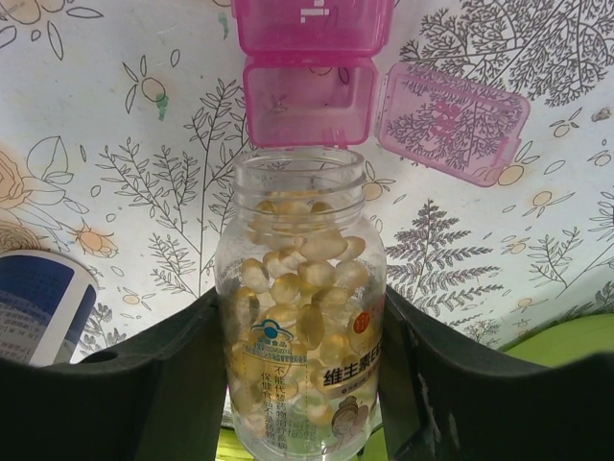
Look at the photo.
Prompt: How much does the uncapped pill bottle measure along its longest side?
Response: 12 mm

